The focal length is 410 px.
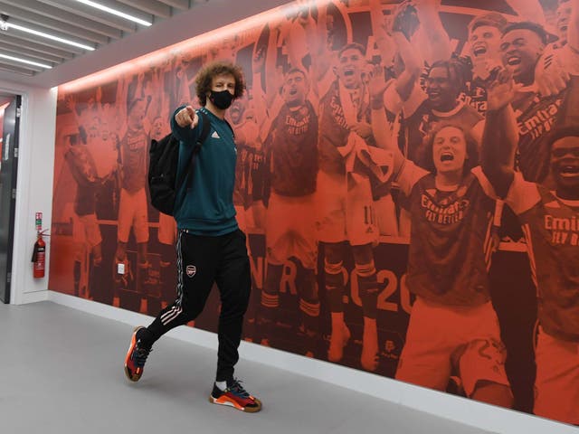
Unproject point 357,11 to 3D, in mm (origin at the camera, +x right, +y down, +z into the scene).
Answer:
(411, -1239, 2473)

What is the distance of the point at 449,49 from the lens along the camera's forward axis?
7.04 feet

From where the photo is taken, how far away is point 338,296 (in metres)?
2.52

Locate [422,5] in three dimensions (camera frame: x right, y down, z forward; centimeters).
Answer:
(72, -115, 223)

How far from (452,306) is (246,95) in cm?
201

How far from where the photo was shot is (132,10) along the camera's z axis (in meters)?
2.86

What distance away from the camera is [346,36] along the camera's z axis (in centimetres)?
252

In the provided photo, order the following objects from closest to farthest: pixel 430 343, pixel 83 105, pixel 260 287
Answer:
1. pixel 430 343
2. pixel 260 287
3. pixel 83 105

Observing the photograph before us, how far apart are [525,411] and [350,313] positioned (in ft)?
3.19

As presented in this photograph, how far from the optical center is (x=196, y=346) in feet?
10.4

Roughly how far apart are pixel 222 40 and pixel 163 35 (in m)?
0.47

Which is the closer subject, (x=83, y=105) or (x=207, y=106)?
(x=207, y=106)

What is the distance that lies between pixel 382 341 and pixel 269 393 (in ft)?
2.34

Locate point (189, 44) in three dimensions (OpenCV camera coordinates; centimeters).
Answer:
(-83, -143, 341)

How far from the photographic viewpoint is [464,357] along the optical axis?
81.8 inches

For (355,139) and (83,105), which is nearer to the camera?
(355,139)

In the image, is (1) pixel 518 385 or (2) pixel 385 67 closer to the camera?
(1) pixel 518 385

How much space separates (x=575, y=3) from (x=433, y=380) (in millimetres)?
1905

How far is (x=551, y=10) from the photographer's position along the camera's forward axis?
1.87 meters

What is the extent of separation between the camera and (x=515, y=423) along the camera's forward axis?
1915 mm

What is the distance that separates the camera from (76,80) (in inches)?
178

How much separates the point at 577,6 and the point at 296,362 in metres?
2.41

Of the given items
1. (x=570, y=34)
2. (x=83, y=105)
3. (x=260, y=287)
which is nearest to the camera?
(x=570, y=34)
